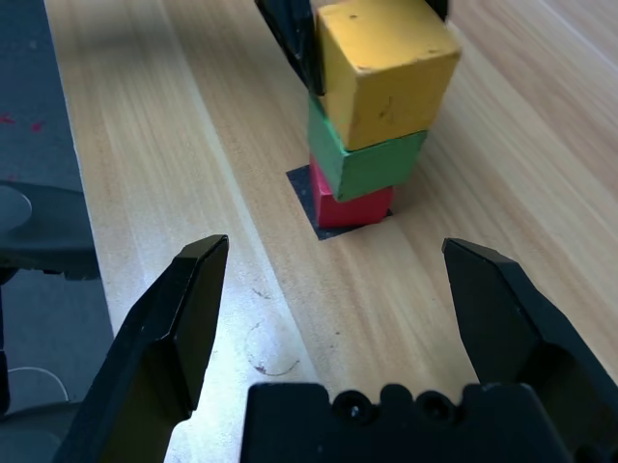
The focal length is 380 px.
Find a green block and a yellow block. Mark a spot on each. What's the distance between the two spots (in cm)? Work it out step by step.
Green block: at (363, 171), depth ≈ 18.0 cm
Yellow block: at (391, 55), depth ≈ 13.7 cm
Gap in the image plane ≈ 3.5 cm
Depth gap = 18.0 − 13.7 = 4.3 cm
Straight-line distance = √(gap in the image plane² + depth gap²) = √(3.5² + 4.3²) = 5.5 cm
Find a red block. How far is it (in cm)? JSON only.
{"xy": [368, 209], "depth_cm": 22.4}
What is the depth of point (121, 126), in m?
0.271
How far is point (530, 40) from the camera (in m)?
0.317
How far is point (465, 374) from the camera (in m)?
0.199
